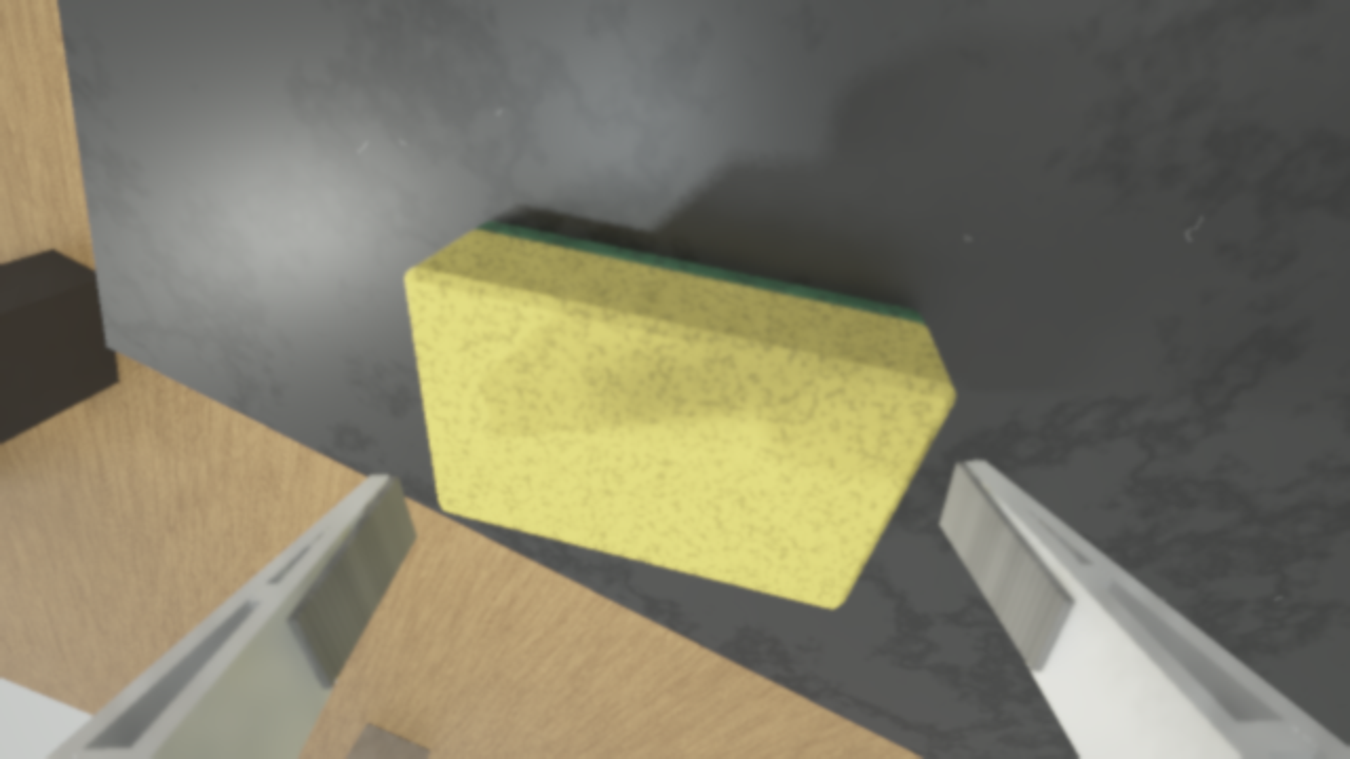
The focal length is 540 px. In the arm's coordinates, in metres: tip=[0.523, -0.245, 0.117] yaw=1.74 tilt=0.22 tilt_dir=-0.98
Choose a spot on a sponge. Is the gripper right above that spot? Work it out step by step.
Sponge: pixel (671, 407)
Where the gripper would land: (692, 440)
Gap right in the image ≈ -0.005 m
Gap up in the image ≈ 0.008 m
Image right, in the arm's axes = (cos(yaw), sin(yaw)) = (cos(1.74), sin(1.74)) = (-0.168, 0.986)
Image up, in the arm's axes = (-sin(yaw), cos(yaw)) = (-0.986, -0.168)
Move = gap right * image right + gap up * image up = -0.005 * (-0.168, 0.986) + 0.008 * (-0.986, -0.168) = (-0.007, -0.006) m
New position = tip + move = (0.523, -0.245) + (-0.007, -0.006) = (0.516, -0.251) m
Length of the move = sqrt((-0.007)^2 + (-0.006)^2) = 0.009 m
Lined up (within 0.02 m)? 0.009 < 0.02, so yes
